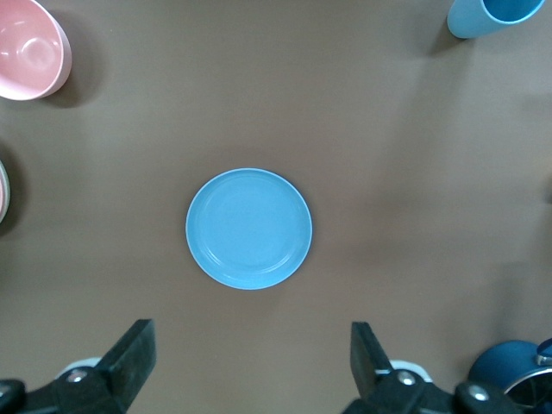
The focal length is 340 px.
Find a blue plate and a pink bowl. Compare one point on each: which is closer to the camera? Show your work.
Blue plate: at (247, 220), depth ≈ 54.0 cm
Pink bowl: at (35, 49), depth ≈ 48.6 cm
Compare the depths: 48.6 < 54.0
Answer: pink bowl
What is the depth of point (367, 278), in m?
0.564
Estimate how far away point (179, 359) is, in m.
0.600
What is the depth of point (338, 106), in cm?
50.8
